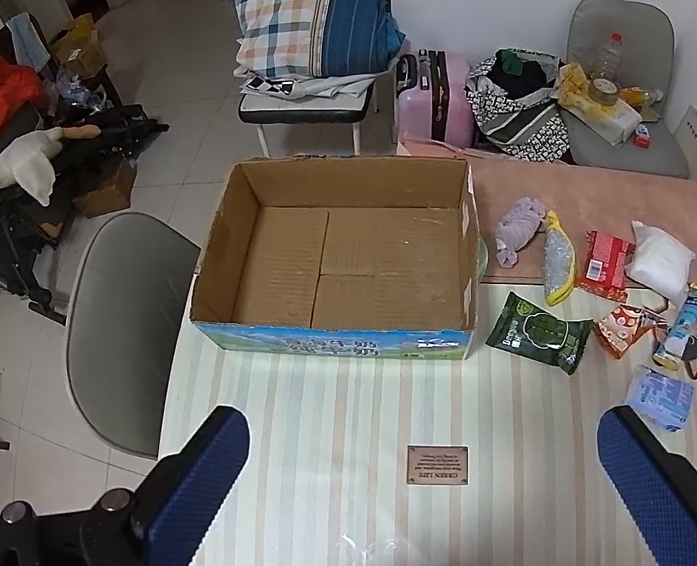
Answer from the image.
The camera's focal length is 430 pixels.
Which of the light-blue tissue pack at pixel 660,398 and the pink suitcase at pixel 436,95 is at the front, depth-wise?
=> The light-blue tissue pack.
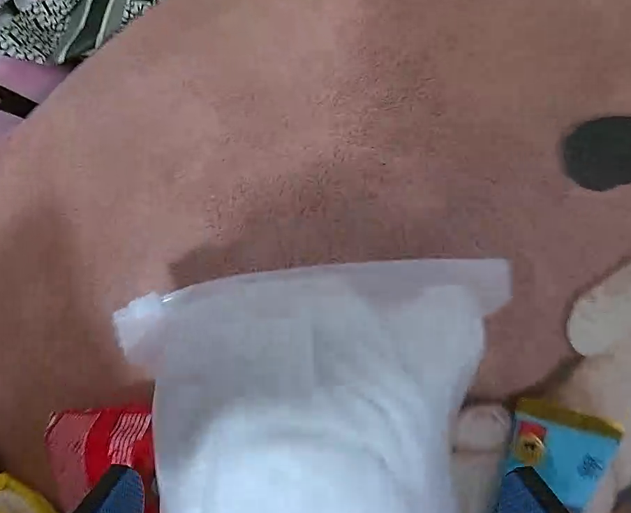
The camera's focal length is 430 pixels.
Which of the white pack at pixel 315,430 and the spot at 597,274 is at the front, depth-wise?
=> The white pack at pixel 315,430.
